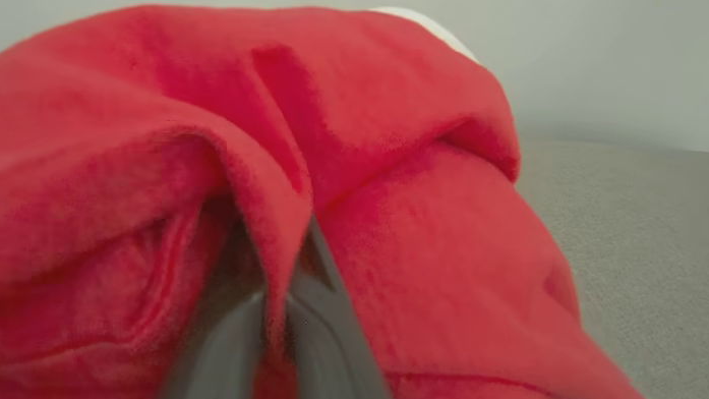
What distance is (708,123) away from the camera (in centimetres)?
65.6

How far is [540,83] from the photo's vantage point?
51.3 centimetres

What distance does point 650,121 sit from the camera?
0.617m

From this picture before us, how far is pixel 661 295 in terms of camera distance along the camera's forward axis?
14.08 inches

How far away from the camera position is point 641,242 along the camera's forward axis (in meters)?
0.389

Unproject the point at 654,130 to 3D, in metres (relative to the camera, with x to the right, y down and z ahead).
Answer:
(0.353, -0.082, 0.631)

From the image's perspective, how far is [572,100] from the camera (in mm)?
545

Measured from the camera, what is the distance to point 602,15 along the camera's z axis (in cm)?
47.1

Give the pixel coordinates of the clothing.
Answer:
(47,182)

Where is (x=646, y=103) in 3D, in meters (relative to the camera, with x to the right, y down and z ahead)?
(0.321, -0.107, 0.588)

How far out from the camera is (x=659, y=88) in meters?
0.576
